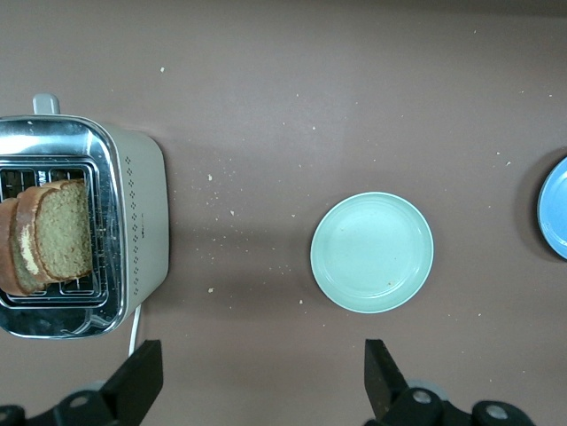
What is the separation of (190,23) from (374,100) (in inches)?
11.96

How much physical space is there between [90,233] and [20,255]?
0.064m

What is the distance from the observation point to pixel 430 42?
0.527 meters

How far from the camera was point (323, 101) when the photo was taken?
53.5 cm

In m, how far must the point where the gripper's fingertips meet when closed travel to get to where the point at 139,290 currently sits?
0.314

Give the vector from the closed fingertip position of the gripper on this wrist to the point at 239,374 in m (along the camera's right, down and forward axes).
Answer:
(-0.071, 0.213, 0.431)

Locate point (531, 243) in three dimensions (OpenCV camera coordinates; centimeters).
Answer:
(41.6, 4.5, 57.8)

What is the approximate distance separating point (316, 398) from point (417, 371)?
18.5cm

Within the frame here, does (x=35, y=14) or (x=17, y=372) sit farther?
(x=17, y=372)

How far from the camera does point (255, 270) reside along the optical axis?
0.568 meters

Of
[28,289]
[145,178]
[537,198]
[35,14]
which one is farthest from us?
[537,198]

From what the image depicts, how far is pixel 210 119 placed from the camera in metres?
0.533

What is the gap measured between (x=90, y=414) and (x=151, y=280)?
0.395 metres

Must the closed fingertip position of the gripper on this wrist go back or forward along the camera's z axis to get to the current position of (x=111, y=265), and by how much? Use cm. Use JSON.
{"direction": "forward", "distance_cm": 21.3}

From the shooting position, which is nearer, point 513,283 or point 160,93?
point 160,93

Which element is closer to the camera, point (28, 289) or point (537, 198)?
point (28, 289)

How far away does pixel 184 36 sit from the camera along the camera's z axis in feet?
1.687

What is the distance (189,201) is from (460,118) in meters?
0.453

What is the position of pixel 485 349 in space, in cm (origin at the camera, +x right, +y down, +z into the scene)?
(35.4, 23.4, 60.3)

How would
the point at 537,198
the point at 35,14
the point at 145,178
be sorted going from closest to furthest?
the point at 145,178 → the point at 35,14 → the point at 537,198

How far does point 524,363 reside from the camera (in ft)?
2.001

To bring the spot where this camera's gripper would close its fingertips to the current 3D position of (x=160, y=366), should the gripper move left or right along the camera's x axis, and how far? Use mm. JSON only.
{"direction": "left", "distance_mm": 45}

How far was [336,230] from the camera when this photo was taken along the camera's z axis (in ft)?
1.823

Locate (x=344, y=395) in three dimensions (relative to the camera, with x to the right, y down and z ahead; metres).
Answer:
(0.103, 0.317, 0.607)

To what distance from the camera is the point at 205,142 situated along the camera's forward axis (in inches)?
21.15

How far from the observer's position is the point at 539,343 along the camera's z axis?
1.985 ft

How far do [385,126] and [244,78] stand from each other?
0.234 meters
